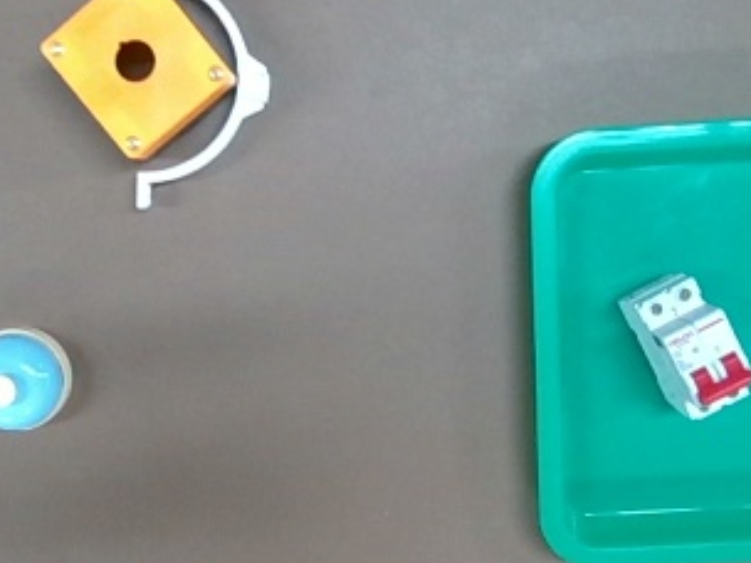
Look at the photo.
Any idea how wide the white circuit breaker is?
It measures about 1.9 inches.
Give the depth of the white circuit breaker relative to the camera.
About 20.2 inches.
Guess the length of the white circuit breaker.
3.1 inches, roughly.
